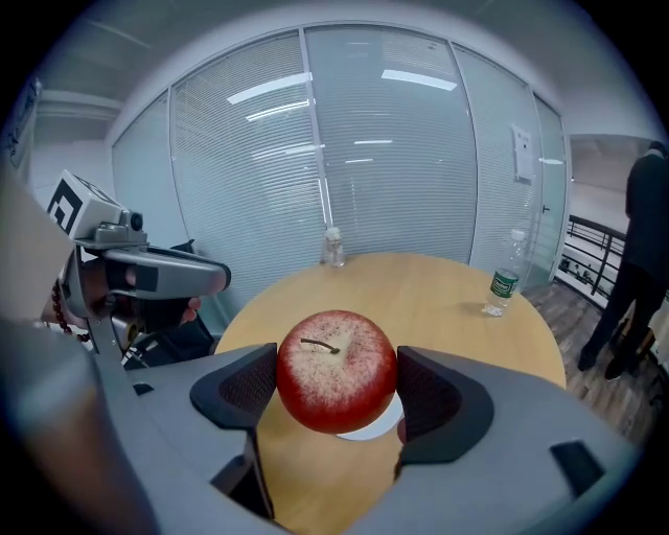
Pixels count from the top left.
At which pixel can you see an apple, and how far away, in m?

x=336, y=371, 0.061 metres

